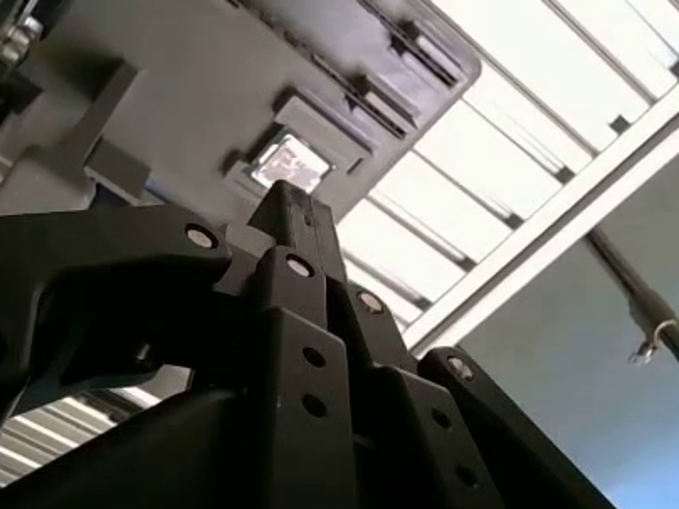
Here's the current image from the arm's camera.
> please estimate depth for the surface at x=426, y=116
0.363 metres
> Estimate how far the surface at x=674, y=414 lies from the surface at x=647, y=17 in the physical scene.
1.326 metres
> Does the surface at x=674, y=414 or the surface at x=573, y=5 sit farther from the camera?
the surface at x=674, y=414
